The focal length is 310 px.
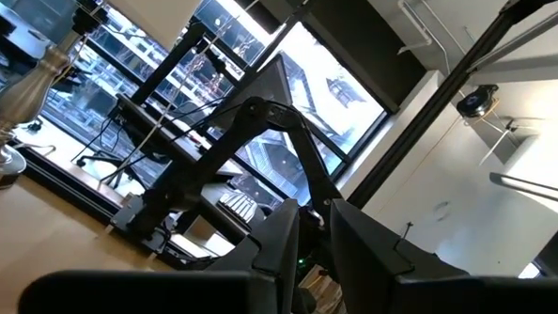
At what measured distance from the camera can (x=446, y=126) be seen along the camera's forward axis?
10.953 ft

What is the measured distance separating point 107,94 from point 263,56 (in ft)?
5.596

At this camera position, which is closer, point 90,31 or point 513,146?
point 90,31

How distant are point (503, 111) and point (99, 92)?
433.3 cm

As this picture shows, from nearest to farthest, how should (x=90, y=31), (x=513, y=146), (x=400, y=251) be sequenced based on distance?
(x=400, y=251) → (x=90, y=31) → (x=513, y=146)

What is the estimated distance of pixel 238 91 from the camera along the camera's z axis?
115.0cm

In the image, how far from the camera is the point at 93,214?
25.24 inches

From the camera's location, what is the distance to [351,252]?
80mm

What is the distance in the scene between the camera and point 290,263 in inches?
2.95

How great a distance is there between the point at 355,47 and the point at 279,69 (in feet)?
8.543

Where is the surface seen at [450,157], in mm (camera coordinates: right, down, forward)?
(1933, 5, 3377)

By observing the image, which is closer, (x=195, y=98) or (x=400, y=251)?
(x=400, y=251)

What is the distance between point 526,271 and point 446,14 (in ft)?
8.894

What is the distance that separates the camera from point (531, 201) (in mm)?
3090

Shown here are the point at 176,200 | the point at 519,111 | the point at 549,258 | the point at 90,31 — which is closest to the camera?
the point at 90,31

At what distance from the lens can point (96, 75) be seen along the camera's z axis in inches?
124.81

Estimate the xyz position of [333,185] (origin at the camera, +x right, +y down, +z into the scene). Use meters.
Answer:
(0.102, 0.054, 0.571)

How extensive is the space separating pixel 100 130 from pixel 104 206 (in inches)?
117.51

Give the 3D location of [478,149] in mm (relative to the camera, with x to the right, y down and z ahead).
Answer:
(2274, -91, 3397)

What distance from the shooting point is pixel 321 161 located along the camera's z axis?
0.605m

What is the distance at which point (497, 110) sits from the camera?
330.1 centimetres

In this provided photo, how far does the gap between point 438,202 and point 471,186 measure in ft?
1.367

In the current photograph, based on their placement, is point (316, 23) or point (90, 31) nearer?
point (90, 31)
